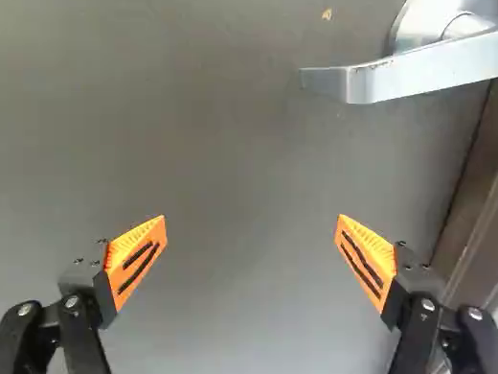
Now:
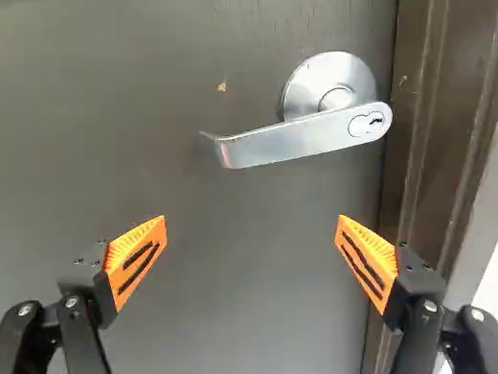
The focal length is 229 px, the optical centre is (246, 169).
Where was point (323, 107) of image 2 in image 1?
[447, 37]
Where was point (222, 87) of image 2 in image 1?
[327, 15]
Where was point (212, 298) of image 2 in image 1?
[280, 256]
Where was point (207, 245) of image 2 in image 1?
[283, 201]
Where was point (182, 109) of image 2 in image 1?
[279, 45]
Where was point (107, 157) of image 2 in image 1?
[192, 105]
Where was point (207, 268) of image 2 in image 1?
[280, 225]
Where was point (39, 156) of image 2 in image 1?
[119, 105]
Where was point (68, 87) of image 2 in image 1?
[155, 20]
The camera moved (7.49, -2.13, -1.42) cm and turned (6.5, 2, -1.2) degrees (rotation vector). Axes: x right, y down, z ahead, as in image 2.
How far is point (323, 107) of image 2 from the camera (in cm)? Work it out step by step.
In image 1: (447, 37)
Lens distortion: small
Without the rotation = (447, 37) rotated by (-6.5, -2, 1.2) degrees = (425, 76)
Disparity in x = 425 - 323 = 102 px
Pixels from centre = 425 - 246 = 179 px
Depth = (focal length · move right - pixels from centre · move ahead) / disparity = (229 · 7.49 - 179 · (-1.42)) / 102 = (1715.21 - (-254.18)) / 102 = 1969.39 / 102 = 19.3 cm
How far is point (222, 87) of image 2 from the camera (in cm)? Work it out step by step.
In image 1: (327, 15)
Lens distortion: small
Without the rotation = (327, 15) rotated by (-6.5, -2, 1.2) degrees = (316, 53)
Disparity in x = 316 - 222 = 94 px
Pixels from centre = 316 - 246 = 70 px
Depth = (focal length · move right - pixels from centre · move ahead) / disparity = (229 · 7.49 - 70 · (-1.42)) / 94 = (1715.21 - (-99.4)) / 94 = 1814.61 / 94 = 19.3 cm
